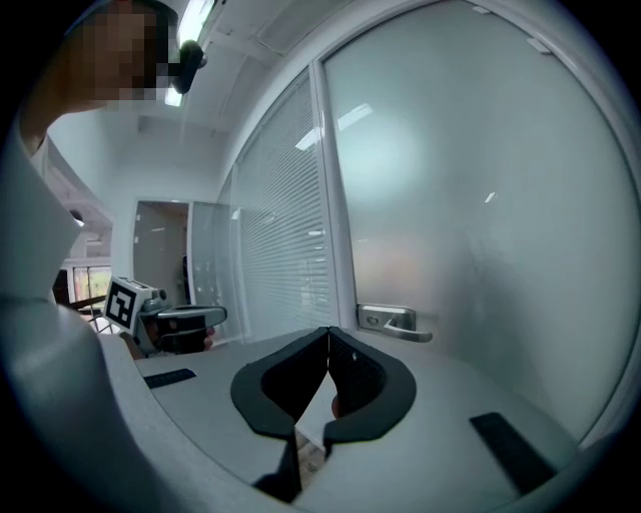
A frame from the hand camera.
The distance from the camera to point <238, 194> is 1176 millimeters.
Comparing point <240, 209> with point <408, 234>, the nearer to the camera is point <408, 234>.
The distance between the lens and point <212, 141> is 1899 millimeters.
As for point <338, 206> and point <402, 284>, the farther away is point <338, 206>.
